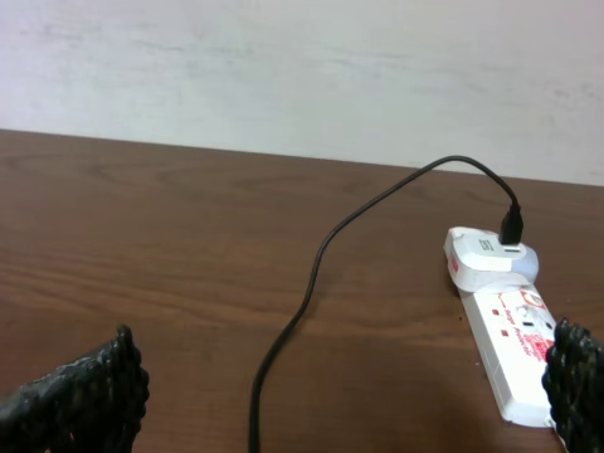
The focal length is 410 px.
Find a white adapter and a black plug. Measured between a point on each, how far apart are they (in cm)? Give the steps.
White adapter: pixel (491, 268), depth ≈ 33.1 cm
Black plug: pixel (511, 222), depth ≈ 33.9 cm
Difference in the image plane ≈ 4.3 cm
Depth difference = 33.9 - 33.1 = 0.8 cm
Straight-line distance = √(difference in the image plane² + depth difference²) = √(4.3² + 0.8²) = 4.4 cm
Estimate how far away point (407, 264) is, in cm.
40.5
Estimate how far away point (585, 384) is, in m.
0.077
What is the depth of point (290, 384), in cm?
28.0
